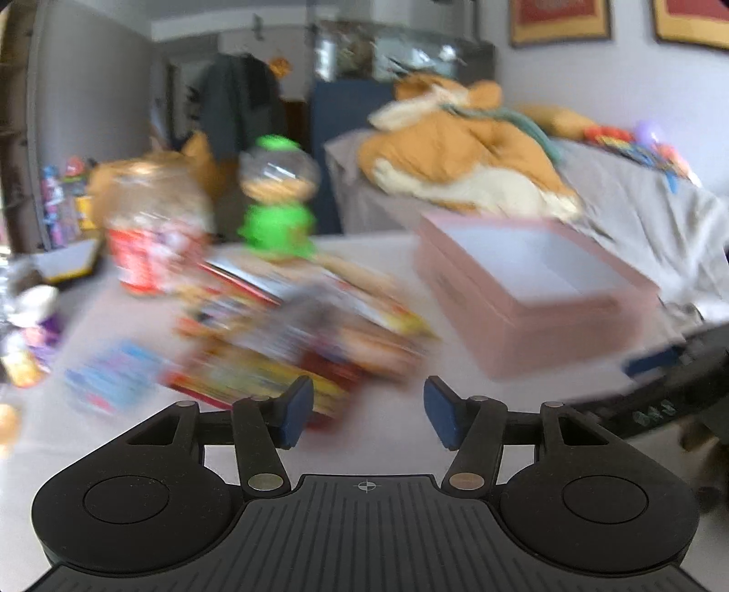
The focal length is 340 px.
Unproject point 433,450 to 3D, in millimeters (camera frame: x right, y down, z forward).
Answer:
(39, 86, 182)

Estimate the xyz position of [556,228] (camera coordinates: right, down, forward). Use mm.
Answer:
(259, -99, 404)

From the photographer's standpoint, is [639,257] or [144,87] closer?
[639,257]

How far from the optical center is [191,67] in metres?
3.78

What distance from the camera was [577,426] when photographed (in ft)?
0.25

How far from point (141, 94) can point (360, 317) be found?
191.56 inches

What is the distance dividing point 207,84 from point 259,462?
140.4 centimetres

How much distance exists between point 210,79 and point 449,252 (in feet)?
4.14

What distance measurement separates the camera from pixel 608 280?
11.60 inches

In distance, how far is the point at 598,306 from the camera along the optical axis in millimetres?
223

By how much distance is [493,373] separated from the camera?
234mm

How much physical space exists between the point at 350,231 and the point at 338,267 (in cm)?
108.7

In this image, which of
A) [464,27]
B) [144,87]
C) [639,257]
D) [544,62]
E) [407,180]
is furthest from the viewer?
[144,87]

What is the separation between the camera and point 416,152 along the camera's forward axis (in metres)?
0.99

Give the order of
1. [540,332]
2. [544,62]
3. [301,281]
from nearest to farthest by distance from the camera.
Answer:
[540,332]
[301,281]
[544,62]

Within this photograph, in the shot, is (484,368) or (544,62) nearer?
(484,368)

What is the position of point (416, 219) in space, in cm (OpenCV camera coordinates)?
(13.7, -22.3, 90.8)

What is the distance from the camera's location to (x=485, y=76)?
1499 mm

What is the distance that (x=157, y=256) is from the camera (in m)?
0.29

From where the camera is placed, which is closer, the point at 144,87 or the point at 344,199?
the point at 344,199

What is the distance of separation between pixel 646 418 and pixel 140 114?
4888 millimetres

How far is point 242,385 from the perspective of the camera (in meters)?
0.19

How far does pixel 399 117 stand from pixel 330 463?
4.107 ft
